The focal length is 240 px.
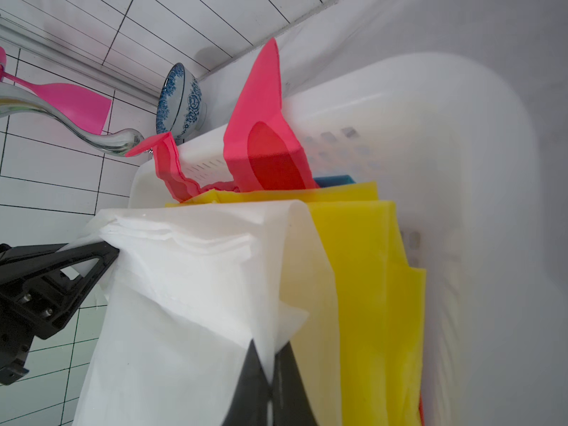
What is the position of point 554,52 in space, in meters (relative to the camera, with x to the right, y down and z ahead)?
(0.143, -0.080, 0.134)

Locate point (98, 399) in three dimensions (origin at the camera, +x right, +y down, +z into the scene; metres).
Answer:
(-0.127, 0.119, 0.156)

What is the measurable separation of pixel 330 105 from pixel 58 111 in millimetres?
493

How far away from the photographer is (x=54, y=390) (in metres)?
0.55

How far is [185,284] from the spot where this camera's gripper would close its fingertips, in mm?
56

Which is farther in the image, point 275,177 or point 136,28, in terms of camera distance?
point 136,28

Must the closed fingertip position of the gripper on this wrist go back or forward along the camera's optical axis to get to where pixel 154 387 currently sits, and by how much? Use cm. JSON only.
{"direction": "forward", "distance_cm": 3.0}

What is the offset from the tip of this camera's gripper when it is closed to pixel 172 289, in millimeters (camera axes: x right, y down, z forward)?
(-58, -11, 35)

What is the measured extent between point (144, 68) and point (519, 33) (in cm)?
58.8

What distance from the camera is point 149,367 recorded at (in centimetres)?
13.4

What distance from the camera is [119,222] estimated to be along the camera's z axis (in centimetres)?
16.1

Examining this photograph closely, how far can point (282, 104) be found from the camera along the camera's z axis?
0.410 ft

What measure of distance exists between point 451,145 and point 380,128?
0.03m

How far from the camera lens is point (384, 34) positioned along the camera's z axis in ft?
0.67

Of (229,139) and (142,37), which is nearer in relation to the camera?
(229,139)

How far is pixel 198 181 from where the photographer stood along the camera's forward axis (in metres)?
0.22

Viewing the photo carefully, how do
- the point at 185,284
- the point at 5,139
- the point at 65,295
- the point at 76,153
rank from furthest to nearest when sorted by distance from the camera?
1. the point at 76,153
2. the point at 5,139
3. the point at 65,295
4. the point at 185,284

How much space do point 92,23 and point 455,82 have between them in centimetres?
55.3

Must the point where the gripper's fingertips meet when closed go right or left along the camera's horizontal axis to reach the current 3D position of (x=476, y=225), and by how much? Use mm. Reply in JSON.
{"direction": "right", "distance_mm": 61}

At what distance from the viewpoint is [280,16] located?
11.96 inches

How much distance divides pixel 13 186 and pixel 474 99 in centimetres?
72.8

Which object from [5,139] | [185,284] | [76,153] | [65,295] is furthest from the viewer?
[76,153]

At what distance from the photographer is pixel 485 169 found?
0.236ft

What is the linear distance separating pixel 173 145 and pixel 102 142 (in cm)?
32.8

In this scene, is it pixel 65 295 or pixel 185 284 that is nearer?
pixel 185 284

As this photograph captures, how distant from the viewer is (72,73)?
1.654ft

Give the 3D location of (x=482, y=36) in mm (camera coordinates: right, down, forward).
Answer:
(125, -104, 156)
